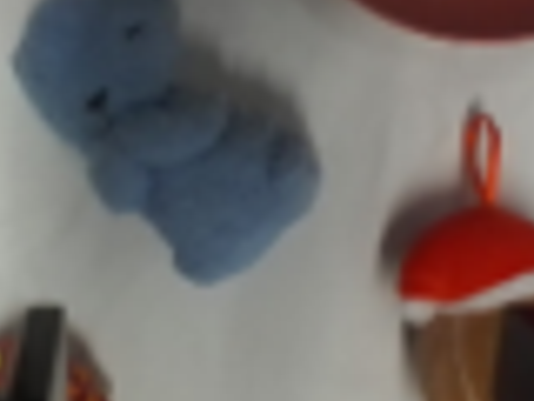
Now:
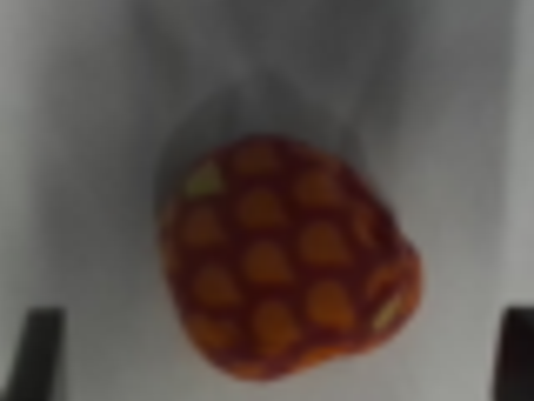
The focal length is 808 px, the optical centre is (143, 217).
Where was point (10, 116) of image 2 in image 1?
out of view
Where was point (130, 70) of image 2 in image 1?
out of view
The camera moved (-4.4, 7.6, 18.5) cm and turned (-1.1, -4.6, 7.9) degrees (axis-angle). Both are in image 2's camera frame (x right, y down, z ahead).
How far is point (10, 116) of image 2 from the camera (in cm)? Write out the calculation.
In image 1: out of view, so can't triangulate
Depth: about 23.1 cm
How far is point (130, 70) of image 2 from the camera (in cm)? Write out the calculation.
In image 1: out of view, so can't triangulate
Depth: about 22.5 cm
